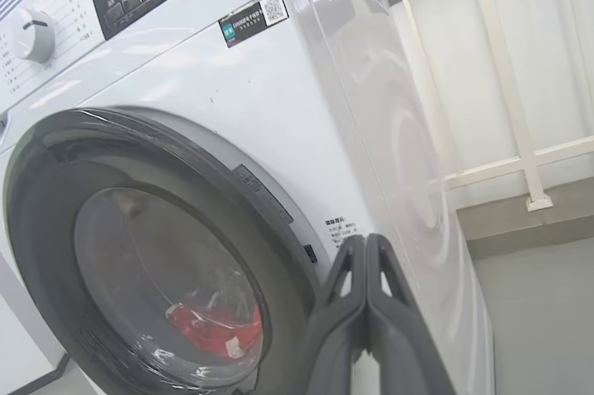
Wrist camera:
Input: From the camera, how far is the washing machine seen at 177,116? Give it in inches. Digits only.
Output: 14.6
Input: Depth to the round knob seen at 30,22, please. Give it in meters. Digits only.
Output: 0.356
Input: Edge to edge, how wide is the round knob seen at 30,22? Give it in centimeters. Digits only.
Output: 4.1
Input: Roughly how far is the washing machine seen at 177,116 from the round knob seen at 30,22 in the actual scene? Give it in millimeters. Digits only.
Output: 165
